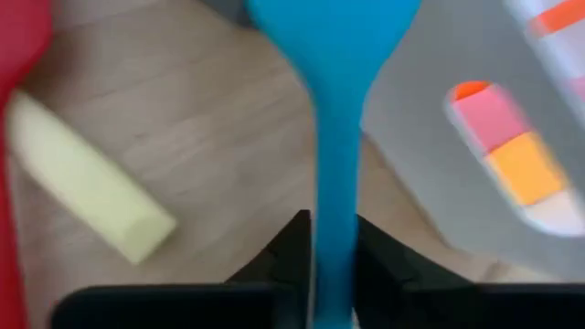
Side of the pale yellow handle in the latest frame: left.
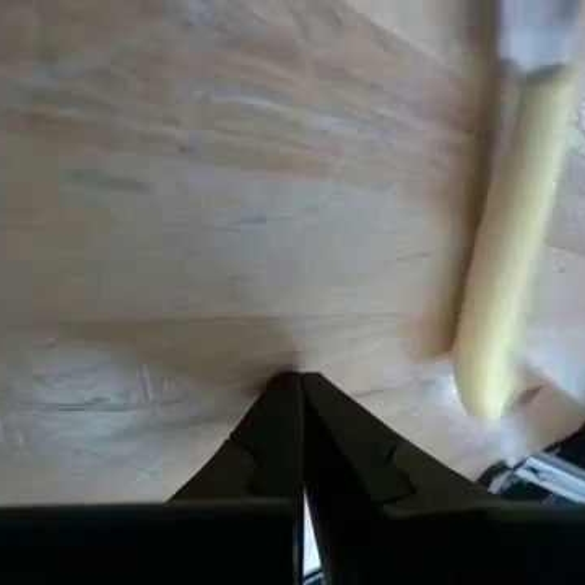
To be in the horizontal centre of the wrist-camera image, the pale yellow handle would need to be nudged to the left.
